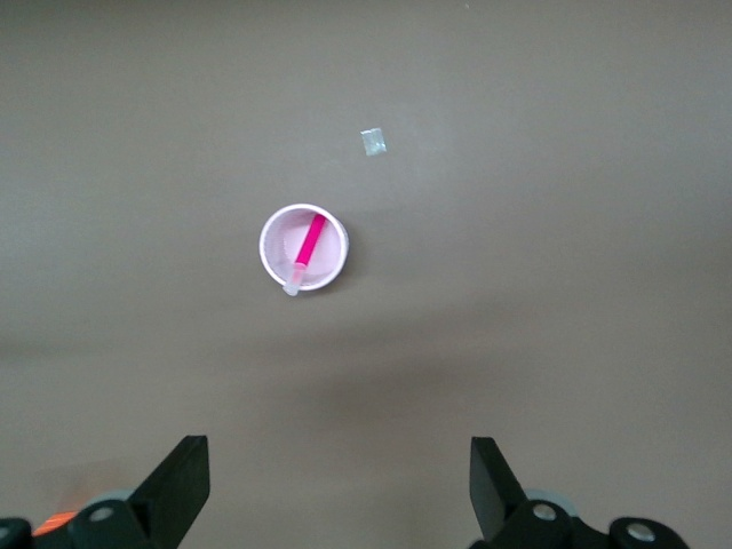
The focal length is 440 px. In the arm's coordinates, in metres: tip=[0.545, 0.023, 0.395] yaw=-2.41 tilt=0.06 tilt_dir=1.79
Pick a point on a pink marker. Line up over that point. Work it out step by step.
Pink marker: pixel (293, 285)
Spot straight below the gripper: (371, 283)
Error right in the image ~ -0.077 m
Error up in the image ~ 0.016 m
Image right, in the arm's axes = (cos(yaw), sin(yaw)) = (cos(-2.41), sin(-2.41)) = (-0.744, -0.668)
Image up, in the arm's axes = (-sin(yaw), cos(yaw)) = (0.668, -0.744)
Move = error right * image right + error up * image up = -0.077 * (-0.744, -0.668) + 0.016 * (0.668, -0.744) = (0.068, 0.040) m
Target = tip + move = (0.545, 0.023) + (0.068, 0.040) = (0.613, 0.063) m
Distance to move = sqrt(0.068**2 + 0.040**2) = 0.079 m
Lined up already (within 0.02 m)? 0.079 >= 0.02, so no
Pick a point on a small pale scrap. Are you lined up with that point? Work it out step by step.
Small pale scrap: pixel (374, 145)
Spot straight below the gripper: (371, 283)
Error right in the image ~ 0.007 m
Error up in the image ~ 0.167 m
Image right, in the arm's axes = (cos(yaw), sin(yaw)) = (cos(-2.41), sin(-2.41)) = (-0.744, -0.668)
Image up, in the arm's axes = (-sin(yaw), cos(yaw)) = (0.668, -0.744)
Move = error right * image right + error up * image up = 0.007 * (-0.744, -0.668) + 0.167 * (0.668, -0.744) = (0.106, -0.129) m
Target = tip + move = (0.545, 0.023) + (0.106, -0.129) = (0.651, -0.106) m
Distance to move = sqrt(0.106**2 + (-0.129)**2) = 0.167 m
Lined up (within 0.02 m)? 0.167 >= 0.02, so no
